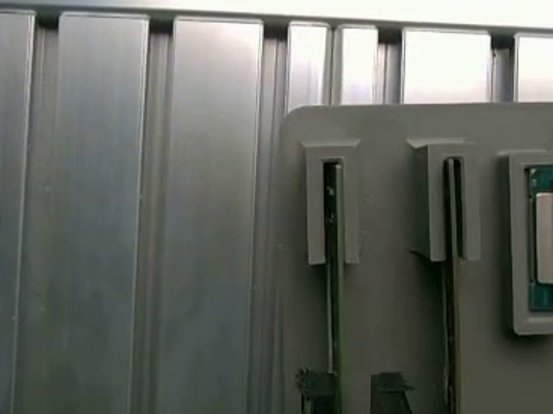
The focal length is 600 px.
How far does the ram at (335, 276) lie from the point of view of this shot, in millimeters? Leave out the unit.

176

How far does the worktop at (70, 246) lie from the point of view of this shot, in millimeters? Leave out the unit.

214

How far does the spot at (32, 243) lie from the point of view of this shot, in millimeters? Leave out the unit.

214

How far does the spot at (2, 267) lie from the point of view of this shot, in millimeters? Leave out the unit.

215

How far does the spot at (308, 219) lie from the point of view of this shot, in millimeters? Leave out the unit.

178

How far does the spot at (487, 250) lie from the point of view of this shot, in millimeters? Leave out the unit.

193

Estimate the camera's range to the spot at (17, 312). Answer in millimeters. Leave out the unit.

215

